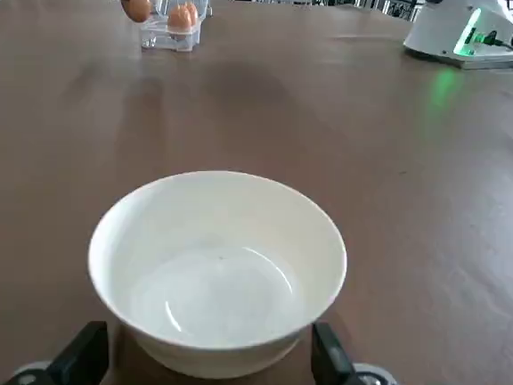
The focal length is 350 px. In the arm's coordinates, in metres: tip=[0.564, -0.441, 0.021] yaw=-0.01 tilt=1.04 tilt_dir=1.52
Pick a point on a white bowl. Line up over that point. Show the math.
White bowl: at (216, 264)
Spot straight below the gripper: (210, 350)
Offset right in the picture ≈ 0.000 m
Offset up in the picture ≈ 0.055 m
Picture right, in the arm's axes = (cos(yaw), sin(yaw)) = (cos(-0.01), sin(-0.01)) = (1.000, -0.010)
Picture up, in the arm's axes = (-sin(yaw), cos(yaw)) = (0.010, 1.000)
Move = offset right × picture right + offset up × picture up = 0.000 × (1.000, -0.010) + 0.055 × (0.010, 1.000) = (0.001, 0.055) m
Target = tip + move = (0.564, -0.441) + (0.001, 0.055) = (0.565, -0.386) m
Distance to move = √(0.001² + 0.055²) = 0.055 m
Lined up already (within 0.02 m)? 0.055 ≥ 0.02, so no
